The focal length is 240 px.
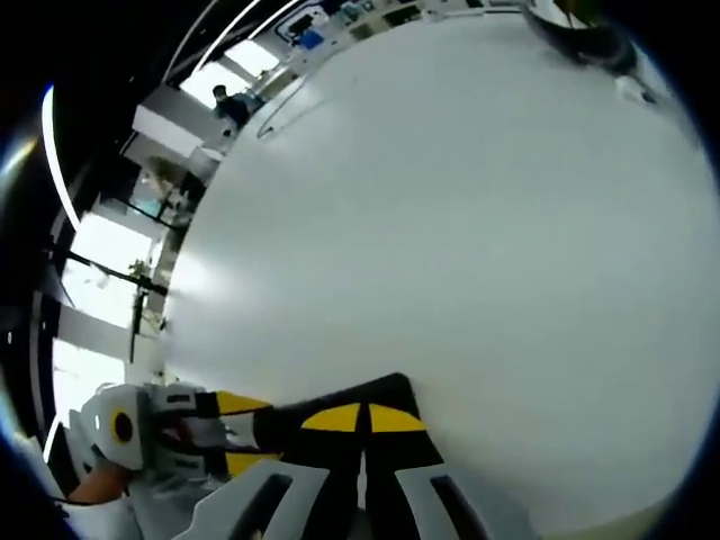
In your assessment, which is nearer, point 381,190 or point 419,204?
point 419,204

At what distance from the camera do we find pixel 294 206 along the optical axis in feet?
0.858

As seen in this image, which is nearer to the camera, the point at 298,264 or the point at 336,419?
the point at 336,419

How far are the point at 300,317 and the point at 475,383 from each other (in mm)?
144

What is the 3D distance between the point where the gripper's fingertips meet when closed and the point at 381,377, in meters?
0.007

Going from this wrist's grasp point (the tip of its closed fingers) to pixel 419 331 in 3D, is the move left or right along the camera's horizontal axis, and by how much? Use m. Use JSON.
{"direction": "right", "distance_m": 0.022}

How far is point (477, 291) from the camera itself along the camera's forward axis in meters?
0.124

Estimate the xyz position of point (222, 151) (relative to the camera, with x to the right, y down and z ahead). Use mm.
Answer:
(-2056, -2044, 2594)

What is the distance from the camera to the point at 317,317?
18.6 cm

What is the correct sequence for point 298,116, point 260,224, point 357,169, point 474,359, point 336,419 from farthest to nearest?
point 298,116 > point 260,224 > point 357,169 > point 474,359 > point 336,419

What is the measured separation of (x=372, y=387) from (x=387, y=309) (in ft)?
0.167

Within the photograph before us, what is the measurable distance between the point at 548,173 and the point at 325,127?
315 mm

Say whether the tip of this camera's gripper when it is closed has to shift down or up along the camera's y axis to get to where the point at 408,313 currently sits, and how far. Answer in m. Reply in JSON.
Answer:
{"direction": "up", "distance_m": 0.041}

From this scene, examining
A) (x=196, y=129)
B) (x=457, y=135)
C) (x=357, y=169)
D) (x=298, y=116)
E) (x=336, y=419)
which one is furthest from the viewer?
(x=196, y=129)

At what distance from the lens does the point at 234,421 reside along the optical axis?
21.1 cm

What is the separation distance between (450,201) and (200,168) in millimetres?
3589

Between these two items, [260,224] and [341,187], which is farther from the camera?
[260,224]

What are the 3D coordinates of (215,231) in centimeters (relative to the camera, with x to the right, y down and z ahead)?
(-32.2, -13.1, 43.8)

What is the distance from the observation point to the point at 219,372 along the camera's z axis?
0.257m

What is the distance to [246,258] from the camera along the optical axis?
0.293m

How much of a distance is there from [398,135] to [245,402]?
0.940 ft

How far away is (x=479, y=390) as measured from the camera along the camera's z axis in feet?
0.353

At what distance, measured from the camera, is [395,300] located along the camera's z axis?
15.3 cm

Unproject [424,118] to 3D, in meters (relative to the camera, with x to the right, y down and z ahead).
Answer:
(0.063, -0.176, 0.191)

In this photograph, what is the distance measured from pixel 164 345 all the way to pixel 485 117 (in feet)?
2.737

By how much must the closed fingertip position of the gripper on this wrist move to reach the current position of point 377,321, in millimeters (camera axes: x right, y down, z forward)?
(-2, -35, 28)

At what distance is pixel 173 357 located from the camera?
0.413 metres
